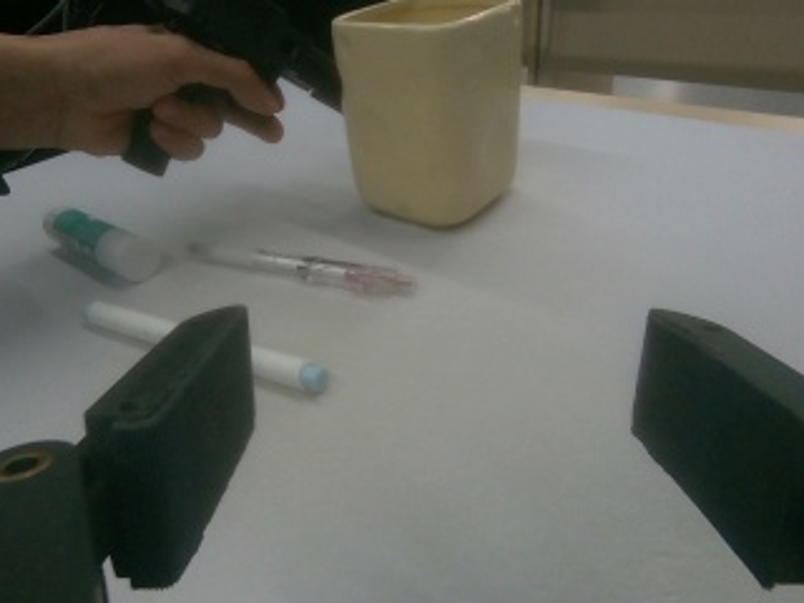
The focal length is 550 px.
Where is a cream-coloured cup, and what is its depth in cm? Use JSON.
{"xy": [425, 51], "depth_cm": 25.9}
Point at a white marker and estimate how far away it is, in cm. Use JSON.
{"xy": [282, 370], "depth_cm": 22.9}
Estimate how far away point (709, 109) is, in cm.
49.0
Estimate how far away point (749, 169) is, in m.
0.349
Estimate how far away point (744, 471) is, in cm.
7.5
